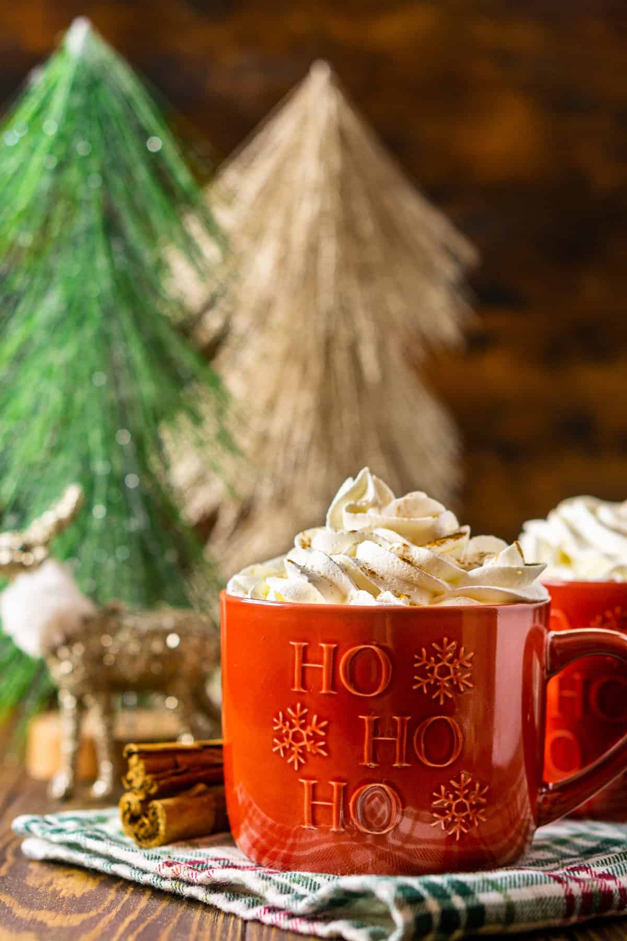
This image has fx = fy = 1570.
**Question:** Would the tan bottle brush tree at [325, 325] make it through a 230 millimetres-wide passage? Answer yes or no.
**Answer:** yes

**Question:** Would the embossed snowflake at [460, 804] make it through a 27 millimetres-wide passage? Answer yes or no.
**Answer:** yes

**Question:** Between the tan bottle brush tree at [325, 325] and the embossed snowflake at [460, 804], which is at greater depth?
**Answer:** the tan bottle brush tree

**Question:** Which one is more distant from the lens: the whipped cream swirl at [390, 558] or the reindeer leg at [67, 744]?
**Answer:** the reindeer leg

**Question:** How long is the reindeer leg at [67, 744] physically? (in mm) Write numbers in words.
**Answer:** forty-two millimetres

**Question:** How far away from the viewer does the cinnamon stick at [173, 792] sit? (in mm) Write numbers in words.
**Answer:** five hundred seventeen millimetres

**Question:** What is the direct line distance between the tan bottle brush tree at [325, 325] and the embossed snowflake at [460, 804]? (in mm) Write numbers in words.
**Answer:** four hundred fourteen millimetres

